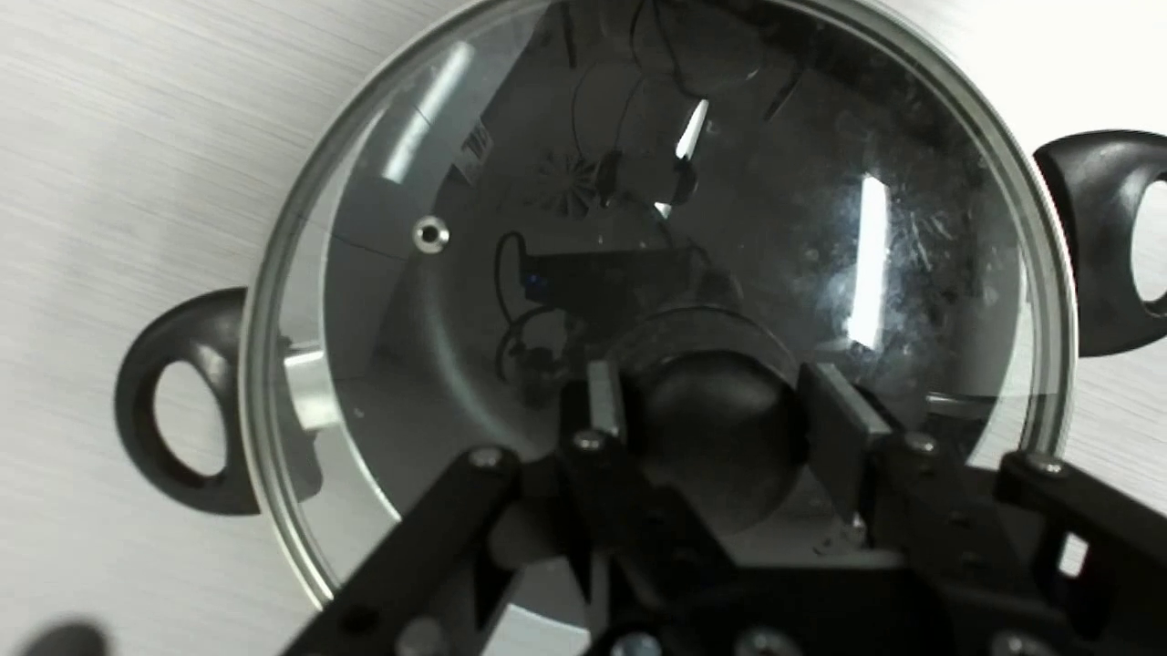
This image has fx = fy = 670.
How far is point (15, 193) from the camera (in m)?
0.323
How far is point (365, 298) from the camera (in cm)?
21.6
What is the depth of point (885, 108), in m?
0.208
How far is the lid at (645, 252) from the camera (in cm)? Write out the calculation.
True size ~ 24.6 cm
Edge pixels: (248, 334), (1032, 174)
Size in the image = sqrt((1032 - 248)**2 + (334 - 174)**2) = 800 px
Depth = focal length * true size / size in the image = 670 * 24.6 / 800 = 20.6 cm
